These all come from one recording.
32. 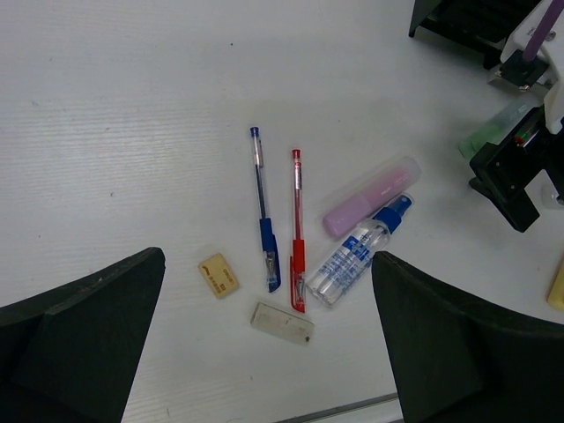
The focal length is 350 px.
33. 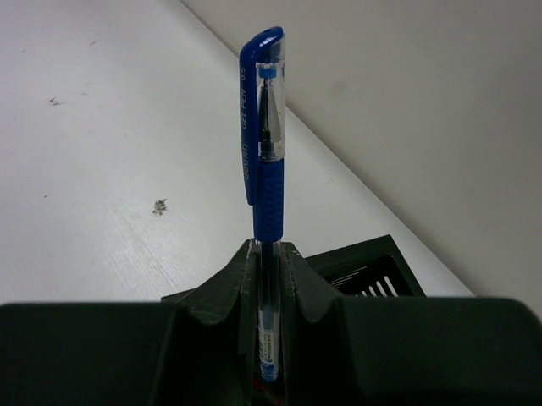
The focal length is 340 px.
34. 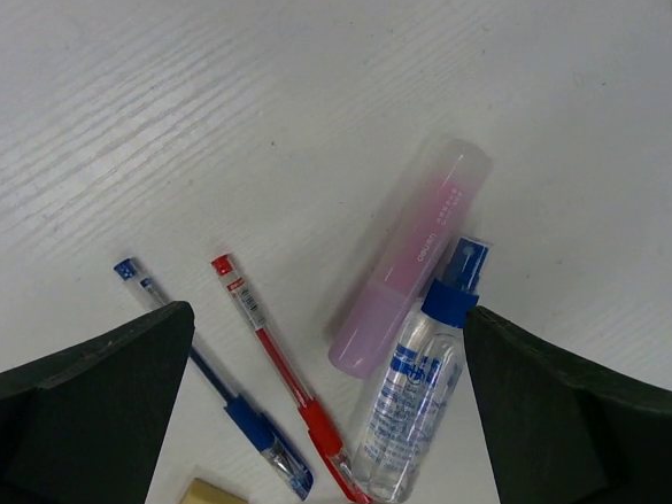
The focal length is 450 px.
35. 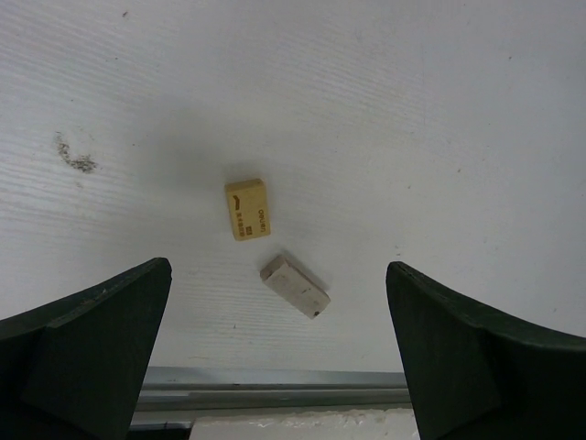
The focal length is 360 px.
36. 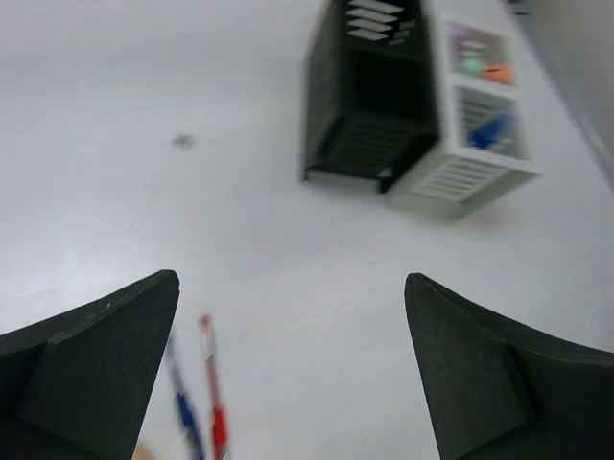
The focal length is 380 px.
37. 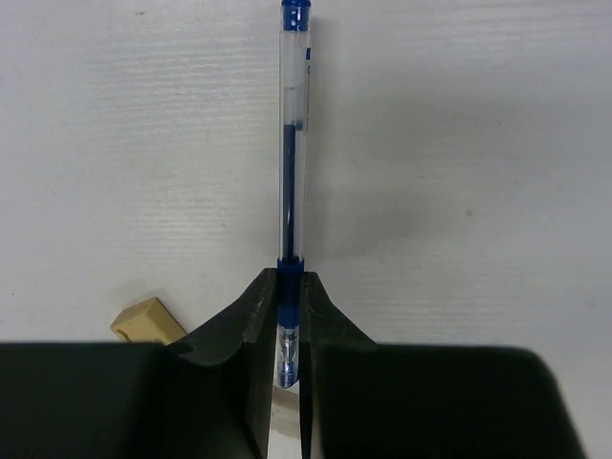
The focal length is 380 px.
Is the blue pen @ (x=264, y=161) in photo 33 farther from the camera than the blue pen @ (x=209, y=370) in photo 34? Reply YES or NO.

NO

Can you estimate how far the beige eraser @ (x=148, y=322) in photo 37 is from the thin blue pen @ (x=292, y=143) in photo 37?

4.1 inches

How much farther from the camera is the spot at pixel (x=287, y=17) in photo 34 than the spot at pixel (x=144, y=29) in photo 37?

2.8 inches

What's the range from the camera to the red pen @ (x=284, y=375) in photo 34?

8.4 inches

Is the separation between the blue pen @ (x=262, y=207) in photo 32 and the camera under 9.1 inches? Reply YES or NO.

NO

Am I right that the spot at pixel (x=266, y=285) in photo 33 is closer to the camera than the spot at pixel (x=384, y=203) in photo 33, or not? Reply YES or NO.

YES

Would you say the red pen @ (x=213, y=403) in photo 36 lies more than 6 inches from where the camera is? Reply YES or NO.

YES

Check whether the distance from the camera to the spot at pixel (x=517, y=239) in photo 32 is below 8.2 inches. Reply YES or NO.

NO

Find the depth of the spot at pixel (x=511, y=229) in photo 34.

8.4 inches

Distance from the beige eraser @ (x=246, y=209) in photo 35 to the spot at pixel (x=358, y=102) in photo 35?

3.5 inches

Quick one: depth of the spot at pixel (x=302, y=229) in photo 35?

9.1 inches

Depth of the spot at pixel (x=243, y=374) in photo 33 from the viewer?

3.5 inches

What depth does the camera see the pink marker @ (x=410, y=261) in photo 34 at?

7.9 inches

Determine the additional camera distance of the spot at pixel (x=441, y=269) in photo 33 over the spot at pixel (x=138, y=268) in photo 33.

4.1 inches

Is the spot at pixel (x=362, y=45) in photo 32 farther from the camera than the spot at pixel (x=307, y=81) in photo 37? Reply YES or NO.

YES

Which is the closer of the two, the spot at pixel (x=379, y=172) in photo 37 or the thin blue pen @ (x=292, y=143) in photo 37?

the thin blue pen @ (x=292, y=143) in photo 37

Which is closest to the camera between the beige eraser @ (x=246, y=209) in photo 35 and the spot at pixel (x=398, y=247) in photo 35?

the beige eraser @ (x=246, y=209) in photo 35

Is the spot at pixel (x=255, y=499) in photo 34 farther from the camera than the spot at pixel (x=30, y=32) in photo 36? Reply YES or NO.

NO

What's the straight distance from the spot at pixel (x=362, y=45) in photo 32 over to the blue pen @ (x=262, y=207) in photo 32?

7.9 inches

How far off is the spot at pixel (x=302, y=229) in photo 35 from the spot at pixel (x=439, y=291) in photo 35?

5.2 inches

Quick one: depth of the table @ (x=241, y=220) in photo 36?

16.3 inches

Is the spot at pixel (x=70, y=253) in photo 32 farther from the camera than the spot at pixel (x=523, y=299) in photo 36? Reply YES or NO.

NO

